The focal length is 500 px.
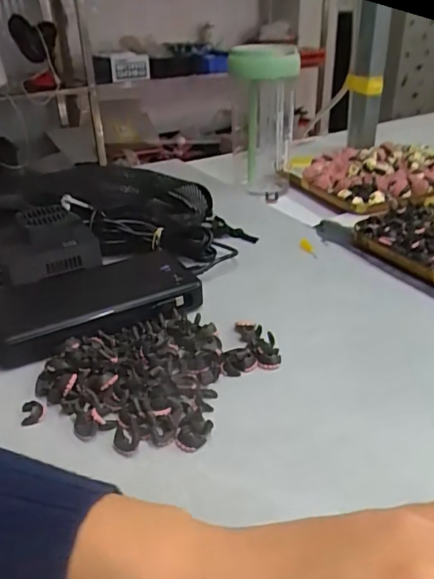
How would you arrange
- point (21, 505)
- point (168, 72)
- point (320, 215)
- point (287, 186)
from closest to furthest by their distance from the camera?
point (21, 505), point (320, 215), point (287, 186), point (168, 72)

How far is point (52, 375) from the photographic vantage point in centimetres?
31.8

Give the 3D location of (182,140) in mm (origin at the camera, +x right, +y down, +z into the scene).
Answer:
(-195, -844, 2835)

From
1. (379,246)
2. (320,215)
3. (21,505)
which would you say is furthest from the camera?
(320,215)

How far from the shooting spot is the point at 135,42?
7.481 feet

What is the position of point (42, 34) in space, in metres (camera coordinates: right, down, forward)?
(-0.713, -1.046, 2.048)

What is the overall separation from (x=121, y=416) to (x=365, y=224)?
30.7 centimetres

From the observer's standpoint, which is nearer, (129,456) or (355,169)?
(129,456)

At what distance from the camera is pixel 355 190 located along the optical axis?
0.57m

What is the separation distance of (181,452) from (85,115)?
2.63 metres

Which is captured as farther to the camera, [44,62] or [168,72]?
[168,72]

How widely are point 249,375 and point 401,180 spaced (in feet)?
1.26

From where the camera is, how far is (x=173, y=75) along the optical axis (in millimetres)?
2529

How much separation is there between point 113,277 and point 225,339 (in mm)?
107

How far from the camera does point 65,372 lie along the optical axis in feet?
1.03

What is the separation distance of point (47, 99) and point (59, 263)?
2.08 m

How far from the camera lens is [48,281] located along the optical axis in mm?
394

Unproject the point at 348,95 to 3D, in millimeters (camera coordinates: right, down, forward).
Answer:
(195, -287, 742)

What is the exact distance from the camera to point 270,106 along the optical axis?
0.58 metres

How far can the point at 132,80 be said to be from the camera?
2400 millimetres

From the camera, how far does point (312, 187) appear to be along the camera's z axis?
62.5 centimetres

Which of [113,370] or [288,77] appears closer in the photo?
[113,370]

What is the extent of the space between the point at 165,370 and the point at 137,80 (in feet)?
7.77
